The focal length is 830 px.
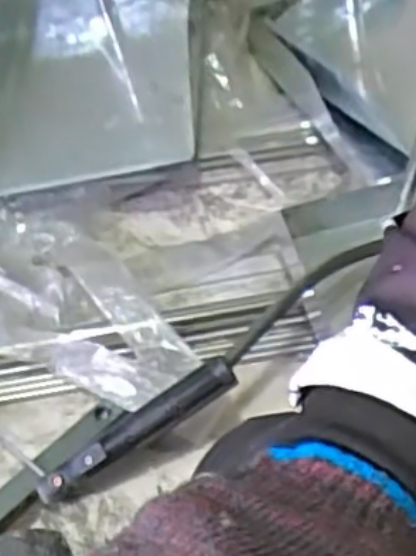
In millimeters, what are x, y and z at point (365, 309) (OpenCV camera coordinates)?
(60, 13, 329)

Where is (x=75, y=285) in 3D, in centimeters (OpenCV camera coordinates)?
(-13.2, 0.7, 83.5)

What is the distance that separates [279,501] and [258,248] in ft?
2.062

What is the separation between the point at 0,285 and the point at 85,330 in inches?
4.22

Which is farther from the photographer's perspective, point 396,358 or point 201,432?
point 201,432

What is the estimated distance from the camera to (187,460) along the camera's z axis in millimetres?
752

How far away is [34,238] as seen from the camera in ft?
2.907

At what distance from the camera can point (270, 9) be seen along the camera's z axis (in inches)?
41.60

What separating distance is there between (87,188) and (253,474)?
25.58 inches

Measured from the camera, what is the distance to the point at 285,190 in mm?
949

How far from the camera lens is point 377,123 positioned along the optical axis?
3.104 feet

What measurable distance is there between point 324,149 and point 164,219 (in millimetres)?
196

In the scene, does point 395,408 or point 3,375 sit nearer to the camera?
point 395,408

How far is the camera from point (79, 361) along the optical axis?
793 millimetres

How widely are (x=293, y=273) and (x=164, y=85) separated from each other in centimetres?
25.6

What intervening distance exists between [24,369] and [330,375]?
0.523 metres

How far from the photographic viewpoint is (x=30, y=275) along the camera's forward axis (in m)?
0.866

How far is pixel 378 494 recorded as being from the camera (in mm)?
288

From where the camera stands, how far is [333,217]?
2.847ft

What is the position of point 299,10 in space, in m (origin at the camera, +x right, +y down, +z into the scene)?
(0.104, -0.310, 1.066)

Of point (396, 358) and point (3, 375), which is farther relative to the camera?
point (3, 375)
